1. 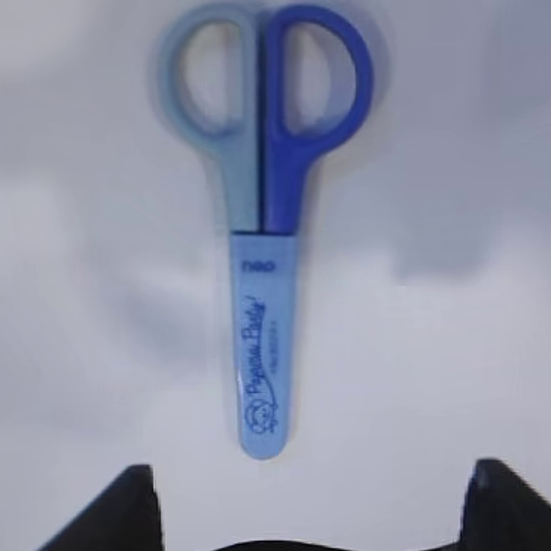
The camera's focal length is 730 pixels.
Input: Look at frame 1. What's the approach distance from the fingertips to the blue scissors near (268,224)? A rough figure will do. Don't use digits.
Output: Eight centimetres
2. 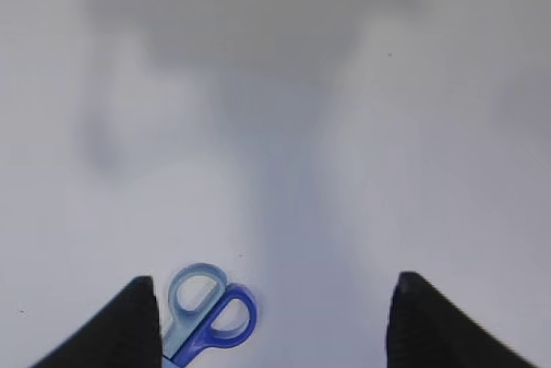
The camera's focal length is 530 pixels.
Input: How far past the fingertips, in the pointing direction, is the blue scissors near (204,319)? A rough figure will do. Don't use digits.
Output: Fourteen centimetres
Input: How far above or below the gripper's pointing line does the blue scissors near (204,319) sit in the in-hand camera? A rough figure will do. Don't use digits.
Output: Twelve centimetres down
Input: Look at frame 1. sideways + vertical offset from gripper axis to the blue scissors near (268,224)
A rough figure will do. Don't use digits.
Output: One centimetre to the left, two centimetres up
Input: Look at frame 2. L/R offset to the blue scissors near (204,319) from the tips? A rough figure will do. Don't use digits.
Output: Four centimetres to the left
